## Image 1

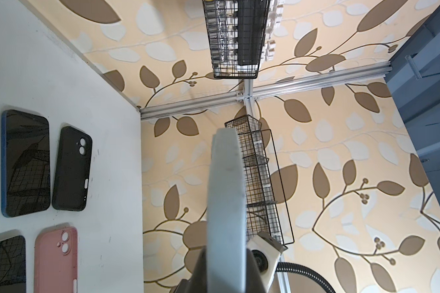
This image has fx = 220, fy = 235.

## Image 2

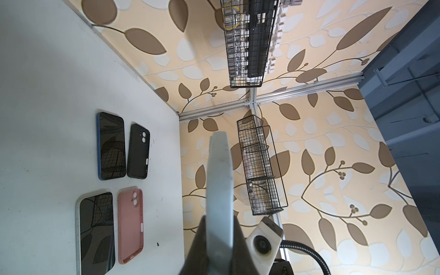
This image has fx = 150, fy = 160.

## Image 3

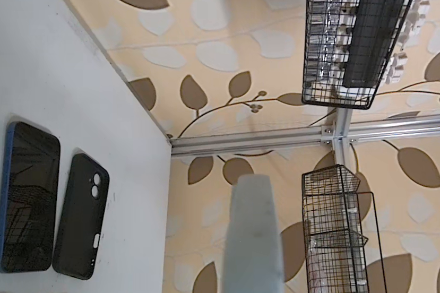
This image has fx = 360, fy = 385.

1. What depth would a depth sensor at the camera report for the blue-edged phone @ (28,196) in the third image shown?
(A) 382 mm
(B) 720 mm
A
